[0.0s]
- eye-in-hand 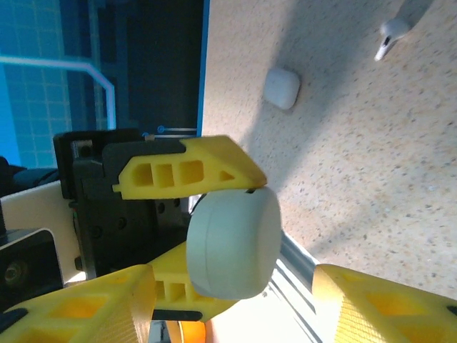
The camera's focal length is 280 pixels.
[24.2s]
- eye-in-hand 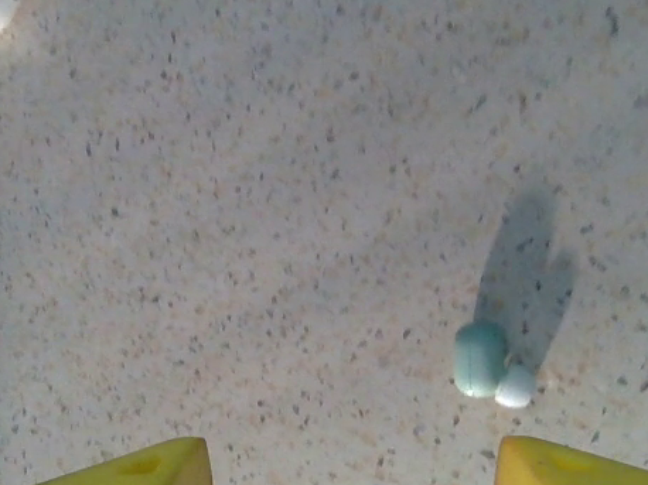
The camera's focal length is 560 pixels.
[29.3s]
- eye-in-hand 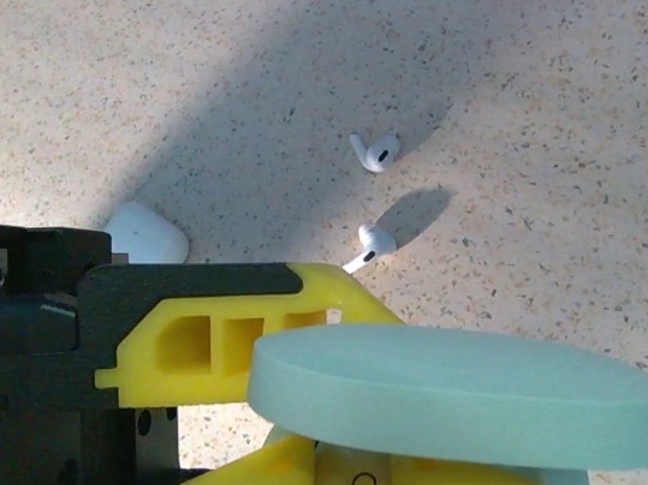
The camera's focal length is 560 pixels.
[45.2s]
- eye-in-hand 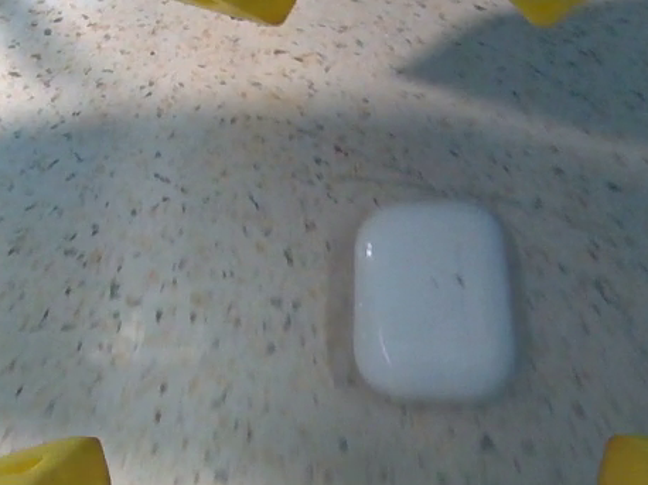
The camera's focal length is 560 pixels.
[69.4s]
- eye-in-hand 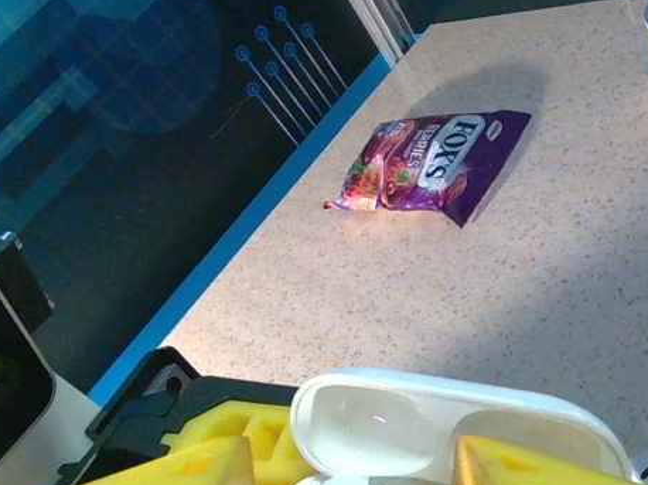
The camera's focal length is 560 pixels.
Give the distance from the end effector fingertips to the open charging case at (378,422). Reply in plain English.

Straight-line range from the fingertips to the open charging case at (378,422): 1.0cm.

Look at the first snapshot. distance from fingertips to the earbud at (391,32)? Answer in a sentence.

The separation between the fingertips and the earbud at (391,32) measures 22.1cm.

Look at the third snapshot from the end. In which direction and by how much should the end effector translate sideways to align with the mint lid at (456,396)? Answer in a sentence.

The side-to-side move that centers the gripper on the mint lid at (456,396) is 1.1cm to the right.

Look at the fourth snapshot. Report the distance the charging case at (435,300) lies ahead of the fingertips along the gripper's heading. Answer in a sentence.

Along where the gripper points, the separation between its tips and the charging case at (435,300) is 6.3cm.

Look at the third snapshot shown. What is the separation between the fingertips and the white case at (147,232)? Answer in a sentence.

The white case at (147,232) lies roughly 27.7cm from the fingertips.

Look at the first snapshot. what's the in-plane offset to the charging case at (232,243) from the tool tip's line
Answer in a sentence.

The gripper is lined up with the charging case at (232,243) once it moves 0.0cm to the left and 0.4cm up.

